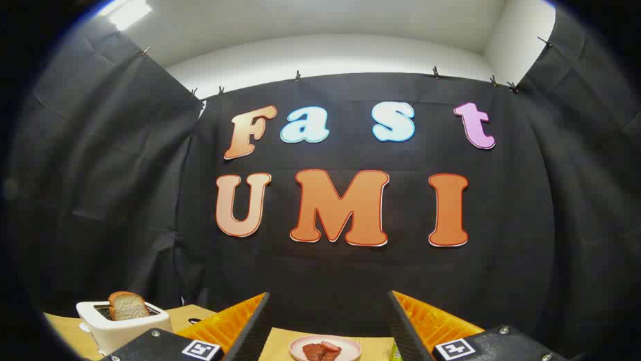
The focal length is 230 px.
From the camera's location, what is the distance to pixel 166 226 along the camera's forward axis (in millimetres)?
996

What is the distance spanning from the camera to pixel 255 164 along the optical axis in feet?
3.548

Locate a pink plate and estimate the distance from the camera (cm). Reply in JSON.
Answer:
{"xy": [297, 353], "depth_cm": 43.6}

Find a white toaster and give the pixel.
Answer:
(116,332)

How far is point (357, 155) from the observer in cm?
95.1

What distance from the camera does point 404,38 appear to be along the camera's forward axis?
1.717 meters

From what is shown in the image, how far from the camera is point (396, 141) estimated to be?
944mm

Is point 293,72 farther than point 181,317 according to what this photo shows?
Yes

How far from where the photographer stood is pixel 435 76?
1123 millimetres

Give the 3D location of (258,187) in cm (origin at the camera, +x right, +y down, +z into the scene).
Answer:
(-28.2, 3.2, 100.7)

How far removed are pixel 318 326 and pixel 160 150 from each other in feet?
4.345

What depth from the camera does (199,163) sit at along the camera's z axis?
1.201 meters

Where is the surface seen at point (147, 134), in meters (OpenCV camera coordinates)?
(-0.998, -0.339, 1.001)

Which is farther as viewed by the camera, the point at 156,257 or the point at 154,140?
the point at 154,140

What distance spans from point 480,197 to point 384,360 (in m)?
0.767

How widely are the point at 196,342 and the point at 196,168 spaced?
1328 millimetres

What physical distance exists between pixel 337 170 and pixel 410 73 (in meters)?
0.899

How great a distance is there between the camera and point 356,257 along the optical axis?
773 mm

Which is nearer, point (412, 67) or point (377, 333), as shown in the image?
point (377, 333)
